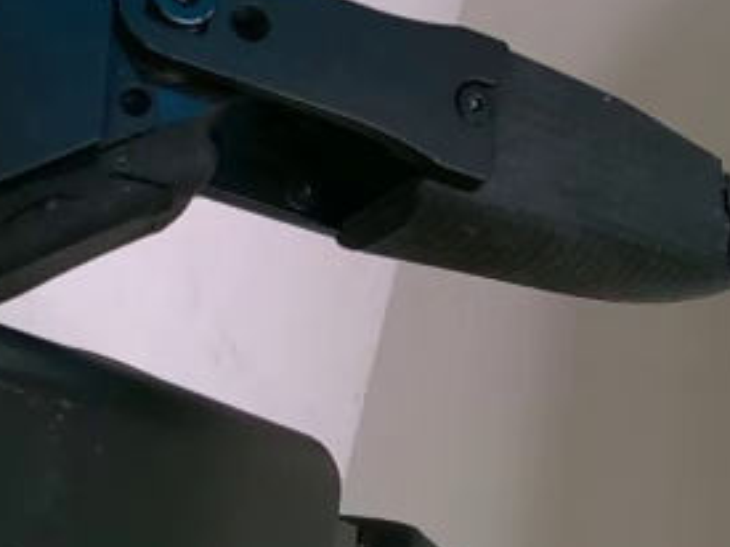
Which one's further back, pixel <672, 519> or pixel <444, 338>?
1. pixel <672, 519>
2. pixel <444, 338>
2.
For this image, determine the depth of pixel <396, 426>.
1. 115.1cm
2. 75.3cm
2.
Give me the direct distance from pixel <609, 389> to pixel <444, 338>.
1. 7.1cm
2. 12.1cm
2.
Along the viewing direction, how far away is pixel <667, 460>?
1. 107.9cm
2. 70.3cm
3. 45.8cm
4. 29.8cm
2.
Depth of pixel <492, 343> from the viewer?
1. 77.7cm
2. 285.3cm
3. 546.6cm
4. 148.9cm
1.
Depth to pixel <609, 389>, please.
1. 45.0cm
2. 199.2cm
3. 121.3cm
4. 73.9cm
4.
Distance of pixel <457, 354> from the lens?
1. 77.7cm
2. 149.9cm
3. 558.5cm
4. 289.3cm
1.
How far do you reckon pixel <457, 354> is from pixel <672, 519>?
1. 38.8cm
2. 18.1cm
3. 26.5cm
2.
